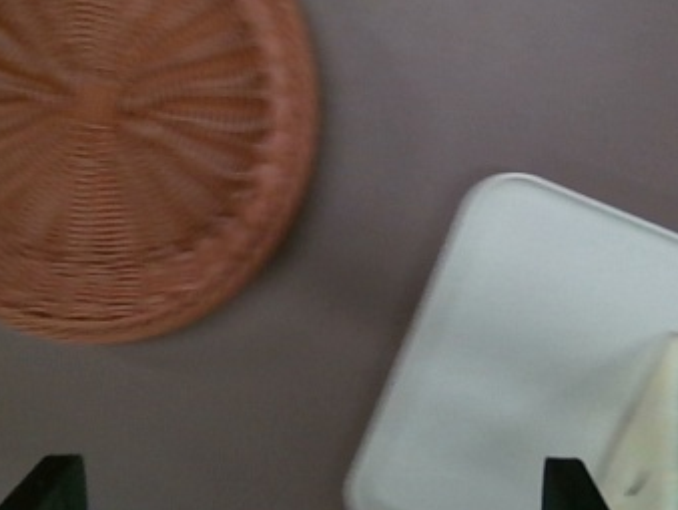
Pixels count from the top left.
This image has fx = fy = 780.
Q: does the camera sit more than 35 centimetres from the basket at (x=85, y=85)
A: Yes
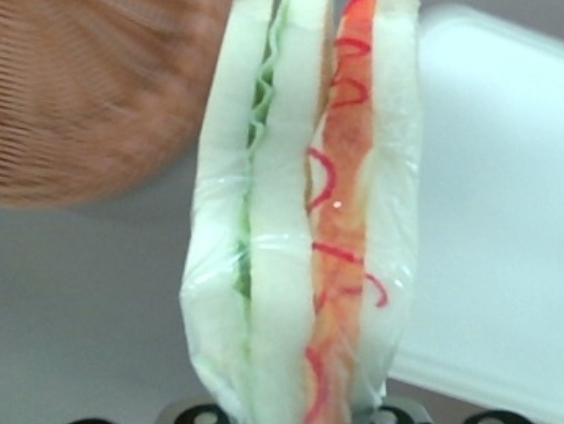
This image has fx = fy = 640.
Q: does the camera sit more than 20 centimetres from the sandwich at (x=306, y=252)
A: No
